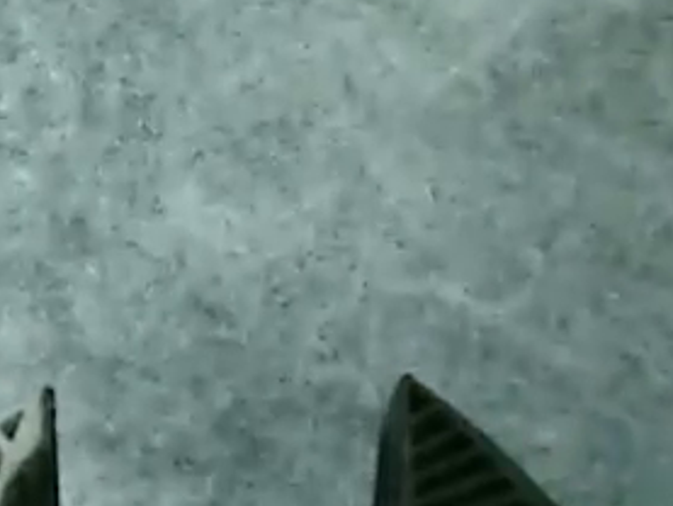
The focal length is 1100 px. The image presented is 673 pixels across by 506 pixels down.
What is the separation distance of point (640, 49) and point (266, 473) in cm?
8.1

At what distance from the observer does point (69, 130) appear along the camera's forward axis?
0.533ft

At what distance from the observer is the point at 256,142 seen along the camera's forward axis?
164 mm

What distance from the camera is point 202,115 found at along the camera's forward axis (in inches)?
6.43

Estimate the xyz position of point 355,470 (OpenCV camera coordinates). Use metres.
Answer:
(0.003, 0.031, 0.163)

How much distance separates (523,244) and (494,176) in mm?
11

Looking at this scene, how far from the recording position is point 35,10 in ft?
0.534

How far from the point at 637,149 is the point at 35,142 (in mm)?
88

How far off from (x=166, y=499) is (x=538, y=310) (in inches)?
2.37

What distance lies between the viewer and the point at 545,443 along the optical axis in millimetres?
164

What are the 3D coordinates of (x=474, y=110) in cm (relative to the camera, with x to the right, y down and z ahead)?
(2.0, -2.1, 16.5)

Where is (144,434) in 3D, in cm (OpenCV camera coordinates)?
(-2.8, 2.7, 16.1)

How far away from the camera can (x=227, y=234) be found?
163 millimetres

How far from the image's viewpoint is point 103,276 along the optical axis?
0.531 feet

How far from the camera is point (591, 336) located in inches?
6.52

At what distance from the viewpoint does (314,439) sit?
0.162 meters

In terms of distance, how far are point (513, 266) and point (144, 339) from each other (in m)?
0.054
